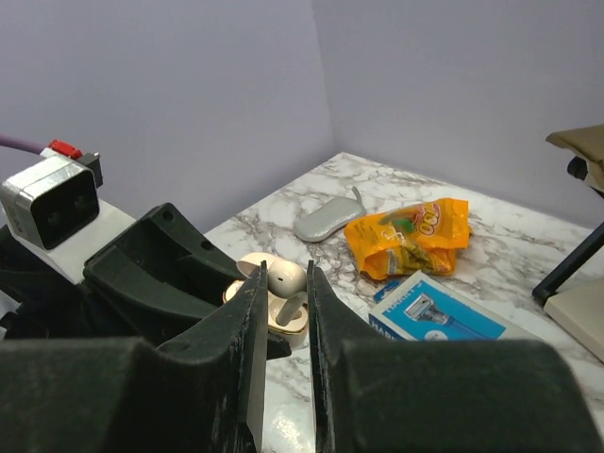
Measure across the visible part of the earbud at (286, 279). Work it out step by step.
True span: about 1.5 cm
Edges: (286, 260), (286, 298)
Apparent span = 298 - 260 = 38 px
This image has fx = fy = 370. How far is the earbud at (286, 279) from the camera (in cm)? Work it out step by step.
Distance = focal length * true span / apparent span = 370 * 1.5 / 38 = 14.6 cm
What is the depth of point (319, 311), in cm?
9.7
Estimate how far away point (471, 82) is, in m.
0.67
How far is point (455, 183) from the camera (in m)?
0.81
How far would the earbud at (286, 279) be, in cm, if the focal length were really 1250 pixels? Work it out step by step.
Distance = focal length * true span / apparent span = 1250 * 1.5 / 38 = 49.3 cm
